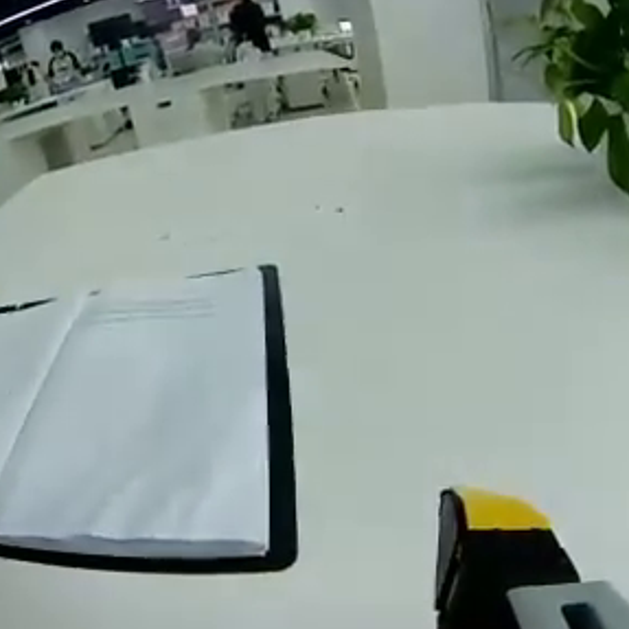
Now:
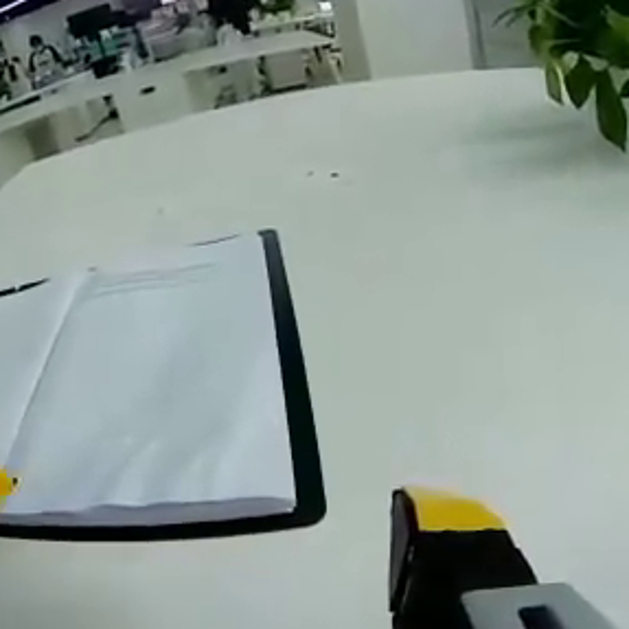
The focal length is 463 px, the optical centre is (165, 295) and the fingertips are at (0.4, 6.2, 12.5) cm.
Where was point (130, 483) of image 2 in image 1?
[113, 516]
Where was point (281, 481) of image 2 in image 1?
[256, 525]
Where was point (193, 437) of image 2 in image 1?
[176, 476]
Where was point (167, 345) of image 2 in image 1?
[160, 379]
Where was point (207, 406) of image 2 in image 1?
[191, 446]
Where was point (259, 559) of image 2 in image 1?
[235, 598]
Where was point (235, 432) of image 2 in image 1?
[216, 475]
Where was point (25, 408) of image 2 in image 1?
[18, 431]
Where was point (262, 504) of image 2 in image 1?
[236, 546]
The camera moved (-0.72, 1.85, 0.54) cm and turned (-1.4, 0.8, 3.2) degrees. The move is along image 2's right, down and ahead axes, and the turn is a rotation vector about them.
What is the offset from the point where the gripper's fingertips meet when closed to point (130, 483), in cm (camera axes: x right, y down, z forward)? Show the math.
In image 1: (113, 516)
Lens distortion: too large to triangulate
Depth by eye ≈ 24.6 cm
Right of the camera ≈ -2.0 cm
Down from the camera ≈ 10.6 cm
Offset = (right, down, depth) − fingertips = (-2.0, 10.6, 24.6) − (0.4, 6.2, 12.5) = (-2.4, 4.4, 12.1) cm
Between the fingers? no
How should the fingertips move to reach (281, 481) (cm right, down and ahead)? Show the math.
In image 1: (256, 525)
Lens distortion: too large to triangulate
Depth by eye ≈ 22.0 cm
Right of the camera ≈ 6.0 cm
Down from the camera ≈ 9.6 cm
Offset = (right, down, depth) − fingertips = (6.0, 9.6, 22.0) − (0.4, 6.2, 12.5) = (5.6, 3.4, 9.5) cm
Between the fingers? no
